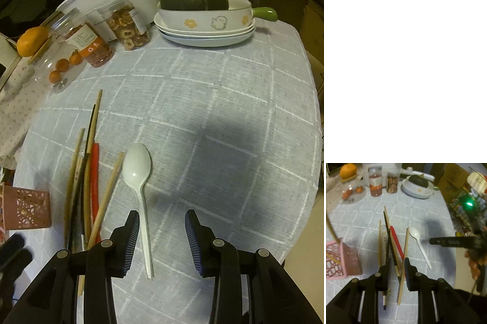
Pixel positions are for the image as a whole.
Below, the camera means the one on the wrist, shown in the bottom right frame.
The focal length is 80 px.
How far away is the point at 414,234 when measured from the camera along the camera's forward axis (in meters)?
0.25

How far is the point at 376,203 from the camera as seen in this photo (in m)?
0.27

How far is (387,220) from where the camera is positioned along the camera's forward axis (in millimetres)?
246

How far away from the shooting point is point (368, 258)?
0.632 ft

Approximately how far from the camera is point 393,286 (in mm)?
182

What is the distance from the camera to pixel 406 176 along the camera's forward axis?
0.35 m

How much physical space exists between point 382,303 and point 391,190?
0.45 m

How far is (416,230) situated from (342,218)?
0.973 ft

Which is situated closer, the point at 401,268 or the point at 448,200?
the point at 401,268

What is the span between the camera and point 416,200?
1.062 ft

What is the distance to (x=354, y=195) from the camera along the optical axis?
0.24m

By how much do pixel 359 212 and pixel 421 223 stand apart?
24.1 centimetres

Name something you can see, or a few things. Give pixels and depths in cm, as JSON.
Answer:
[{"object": "chopsticks", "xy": [393, 248], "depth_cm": 21.7}]

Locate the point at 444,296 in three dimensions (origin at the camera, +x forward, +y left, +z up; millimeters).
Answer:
(50, -35, -47)

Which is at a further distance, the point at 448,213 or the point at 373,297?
the point at 448,213

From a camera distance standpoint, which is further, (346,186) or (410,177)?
(410,177)

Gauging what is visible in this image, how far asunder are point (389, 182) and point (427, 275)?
397 mm

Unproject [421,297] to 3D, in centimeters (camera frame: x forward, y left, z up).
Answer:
(4.9, -1.3, -4.3)
